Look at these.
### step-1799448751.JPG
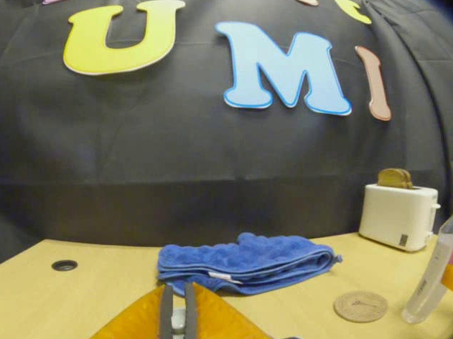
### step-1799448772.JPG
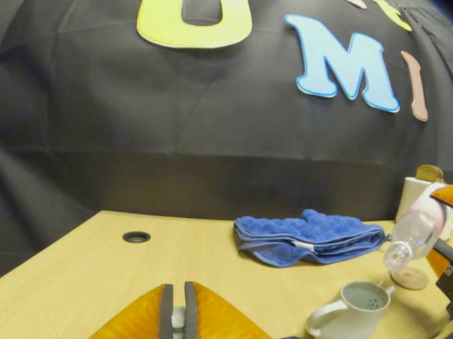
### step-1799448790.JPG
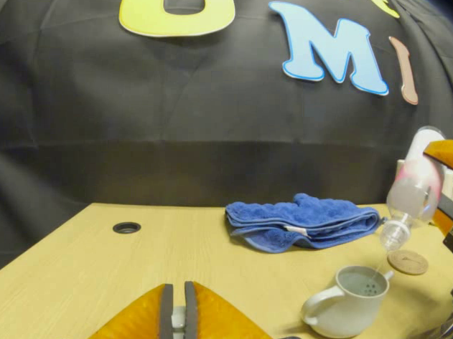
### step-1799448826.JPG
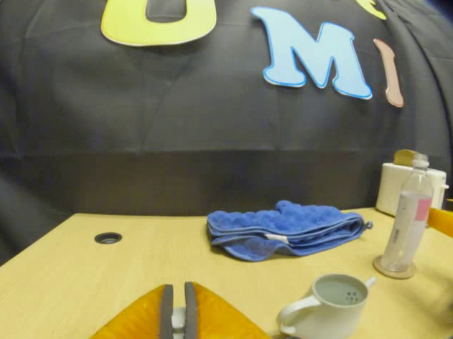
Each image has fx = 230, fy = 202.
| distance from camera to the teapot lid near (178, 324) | 8.4 cm |
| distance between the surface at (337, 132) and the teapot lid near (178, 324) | 67.0 cm |
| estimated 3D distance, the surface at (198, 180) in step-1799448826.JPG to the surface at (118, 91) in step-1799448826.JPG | 32.3 cm |
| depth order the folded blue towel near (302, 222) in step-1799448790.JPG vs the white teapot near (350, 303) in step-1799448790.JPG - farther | the folded blue towel |
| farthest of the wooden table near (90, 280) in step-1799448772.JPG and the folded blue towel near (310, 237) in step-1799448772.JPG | the folded blue towel |
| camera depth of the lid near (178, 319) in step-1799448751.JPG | 7.6 cm |
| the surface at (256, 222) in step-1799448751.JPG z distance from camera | 57.1 cm |
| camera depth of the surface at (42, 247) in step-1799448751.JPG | 42.0 cm |
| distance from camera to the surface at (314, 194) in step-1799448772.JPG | 60.2 cm |
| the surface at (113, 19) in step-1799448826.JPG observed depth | 44.2 cm |
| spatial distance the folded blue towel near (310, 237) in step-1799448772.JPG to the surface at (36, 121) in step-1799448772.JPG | 75.5 cm |
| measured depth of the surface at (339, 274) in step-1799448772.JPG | 33.9 cm |
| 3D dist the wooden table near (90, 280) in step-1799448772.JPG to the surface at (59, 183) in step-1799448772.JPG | 42.5 cm |
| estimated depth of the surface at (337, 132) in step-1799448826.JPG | 61.6 cm |
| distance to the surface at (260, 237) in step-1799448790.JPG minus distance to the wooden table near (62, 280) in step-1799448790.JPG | 19.2 cm |
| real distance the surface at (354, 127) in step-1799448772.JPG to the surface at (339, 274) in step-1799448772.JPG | 45.5 cm |
